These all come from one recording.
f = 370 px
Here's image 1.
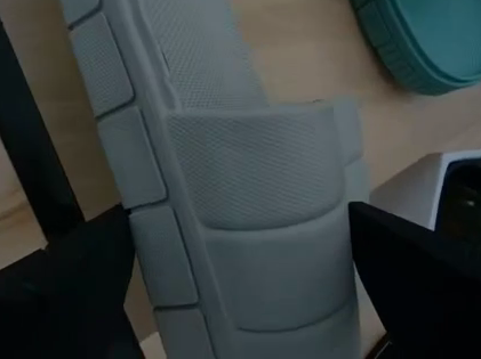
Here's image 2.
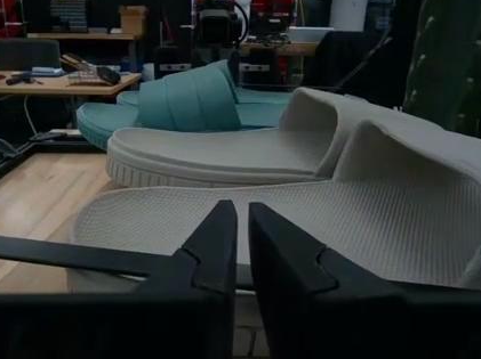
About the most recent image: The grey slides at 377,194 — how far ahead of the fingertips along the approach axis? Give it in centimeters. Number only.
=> 6.0
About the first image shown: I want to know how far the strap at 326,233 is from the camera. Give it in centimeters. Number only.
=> 8.9
